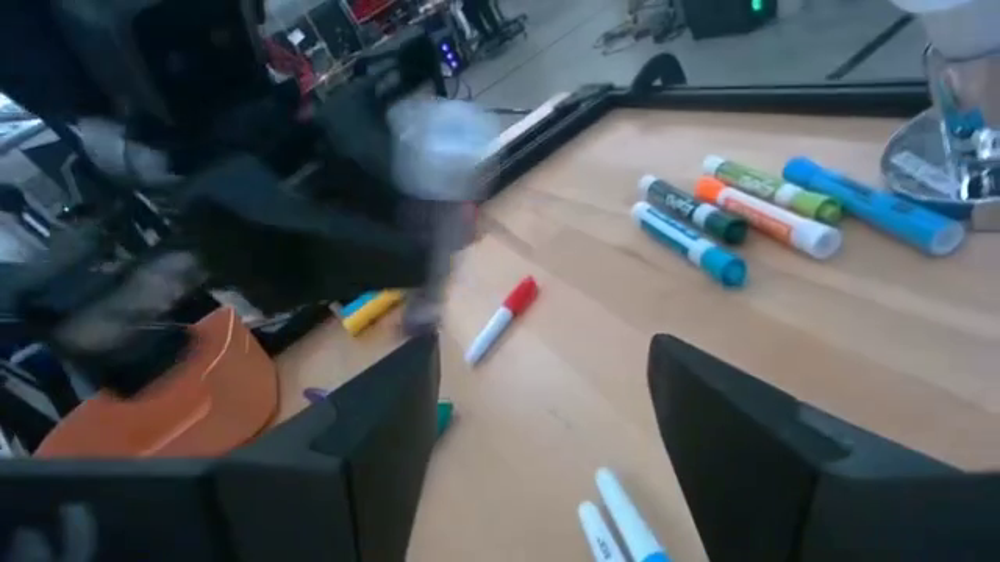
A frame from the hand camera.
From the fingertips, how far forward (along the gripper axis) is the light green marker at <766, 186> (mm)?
Looks like 248 mm.
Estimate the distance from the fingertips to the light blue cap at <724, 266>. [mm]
The light blue cap at <724, 266> is 233 mm away.
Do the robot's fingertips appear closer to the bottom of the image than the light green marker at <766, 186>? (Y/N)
Y.
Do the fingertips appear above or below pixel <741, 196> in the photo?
The fingertips appear below pixel <741, 196> in the photo.
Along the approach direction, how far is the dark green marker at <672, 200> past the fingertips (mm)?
It's 289 mm.
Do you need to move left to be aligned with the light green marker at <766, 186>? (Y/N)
N
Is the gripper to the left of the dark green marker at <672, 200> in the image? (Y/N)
Y
